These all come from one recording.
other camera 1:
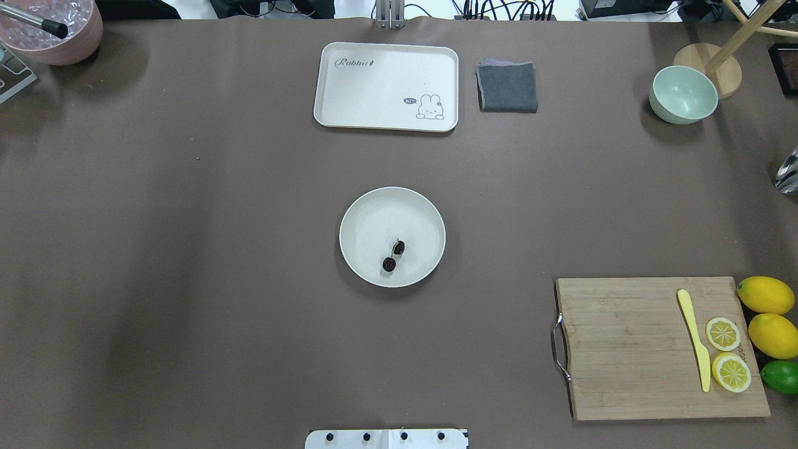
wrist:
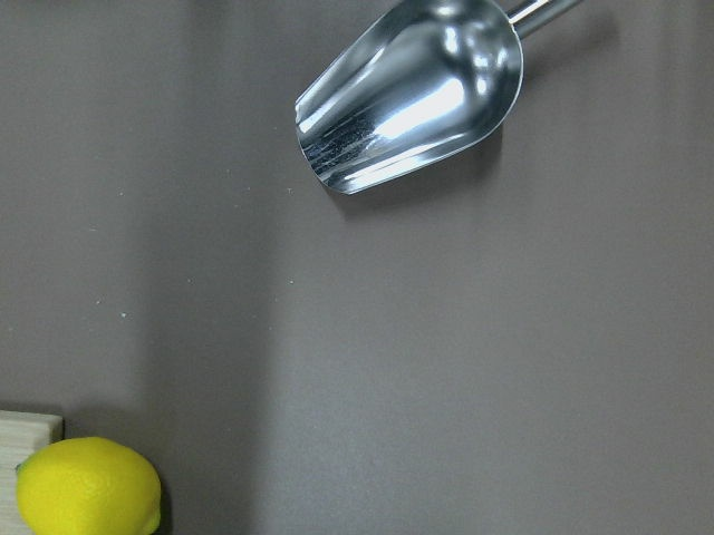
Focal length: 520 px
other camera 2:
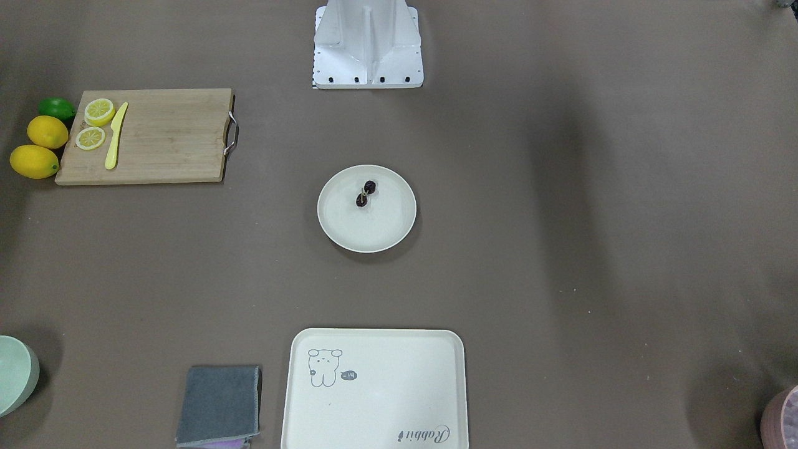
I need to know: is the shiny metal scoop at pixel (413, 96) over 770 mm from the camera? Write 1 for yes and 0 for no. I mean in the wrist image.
0
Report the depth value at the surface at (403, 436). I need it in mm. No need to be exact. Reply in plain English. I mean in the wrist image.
359 mm from the camera.
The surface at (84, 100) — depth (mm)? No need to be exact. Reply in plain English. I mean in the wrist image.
Roughly 354 mm from the viewpoint.
